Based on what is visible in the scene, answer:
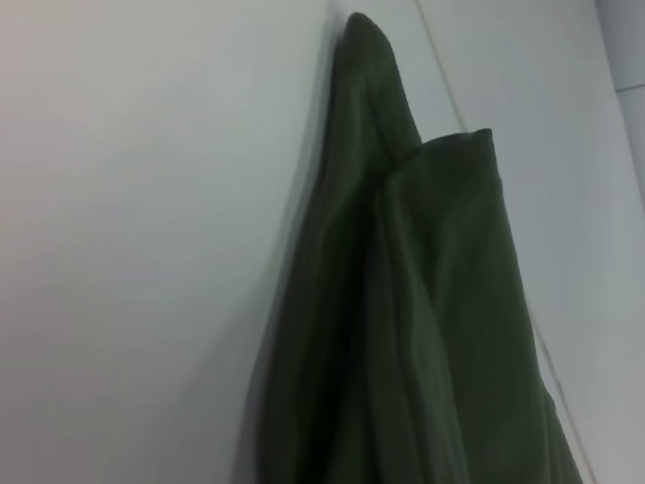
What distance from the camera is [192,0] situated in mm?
180

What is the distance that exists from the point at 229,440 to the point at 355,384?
0.128ft

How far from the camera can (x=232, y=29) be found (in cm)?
19.4

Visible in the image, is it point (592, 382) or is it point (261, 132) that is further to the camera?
point (592, 382)

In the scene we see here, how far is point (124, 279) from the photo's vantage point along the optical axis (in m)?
0.146

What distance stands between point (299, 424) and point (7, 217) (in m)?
0.085

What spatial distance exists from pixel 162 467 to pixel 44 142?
6.1 centimetres

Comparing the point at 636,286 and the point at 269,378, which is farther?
the point at 636,286

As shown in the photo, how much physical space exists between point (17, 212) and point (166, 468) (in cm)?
5.5

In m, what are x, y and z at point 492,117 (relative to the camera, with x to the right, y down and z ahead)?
(0.084, -0.061, 0.403)

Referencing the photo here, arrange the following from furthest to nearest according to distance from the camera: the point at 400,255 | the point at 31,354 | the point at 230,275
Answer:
the point at 400,255, the point at 230,275, the point at 31,354

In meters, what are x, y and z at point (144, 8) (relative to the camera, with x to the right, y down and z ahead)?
(-0.036, -0.047, 0.164)

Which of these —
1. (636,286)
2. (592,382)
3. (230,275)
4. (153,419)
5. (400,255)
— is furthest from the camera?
(636,286)

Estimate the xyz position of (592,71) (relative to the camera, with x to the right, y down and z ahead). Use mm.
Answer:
(250, -159, 761)

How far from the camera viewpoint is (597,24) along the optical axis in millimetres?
862

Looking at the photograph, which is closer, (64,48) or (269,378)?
(64,48)

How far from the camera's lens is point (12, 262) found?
125mm

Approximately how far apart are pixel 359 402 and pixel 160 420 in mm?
58

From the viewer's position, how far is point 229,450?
0.167 meters

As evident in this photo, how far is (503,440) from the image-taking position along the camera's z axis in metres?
0.236

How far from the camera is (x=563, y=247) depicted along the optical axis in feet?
1.694

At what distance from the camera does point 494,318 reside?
23.6cm

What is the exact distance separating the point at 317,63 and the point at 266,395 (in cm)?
10.1
